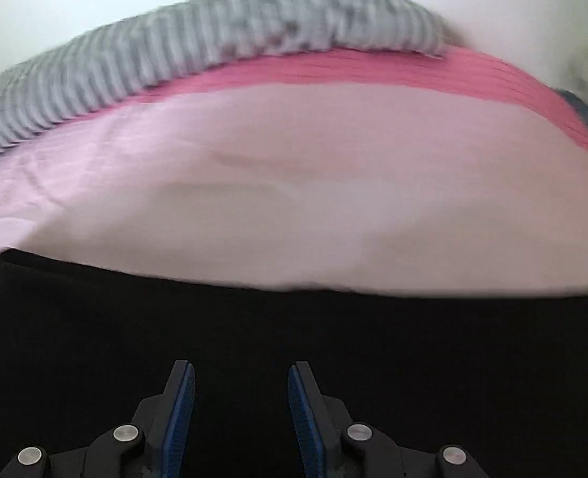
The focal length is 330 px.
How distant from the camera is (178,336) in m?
0.16

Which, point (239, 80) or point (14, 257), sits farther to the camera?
point (239, 80)

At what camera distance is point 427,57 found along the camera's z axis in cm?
33.1

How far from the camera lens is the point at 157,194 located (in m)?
0.23

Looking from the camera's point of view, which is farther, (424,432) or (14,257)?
(14,257)

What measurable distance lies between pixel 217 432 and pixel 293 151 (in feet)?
0.64

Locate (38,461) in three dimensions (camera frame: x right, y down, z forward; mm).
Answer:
(-65, 56, 52)

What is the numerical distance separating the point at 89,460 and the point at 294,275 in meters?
0.14

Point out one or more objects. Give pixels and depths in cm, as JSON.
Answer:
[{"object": "pants", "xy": [295, 341], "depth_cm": 16.0}, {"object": "striped duvet", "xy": [162, 58], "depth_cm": 29.7}]

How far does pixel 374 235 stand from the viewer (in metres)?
0.20

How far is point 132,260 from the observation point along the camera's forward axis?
19.8cm

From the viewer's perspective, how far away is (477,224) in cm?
20.1

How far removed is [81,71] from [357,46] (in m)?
0.30

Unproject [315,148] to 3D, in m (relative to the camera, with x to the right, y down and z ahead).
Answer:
(0.017, -0.068, 0.244)

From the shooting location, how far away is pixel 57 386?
0.14 meters

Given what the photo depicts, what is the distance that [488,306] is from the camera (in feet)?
0.55

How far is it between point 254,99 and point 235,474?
29.1cm

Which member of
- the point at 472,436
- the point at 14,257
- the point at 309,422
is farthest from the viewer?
the point at 14,257
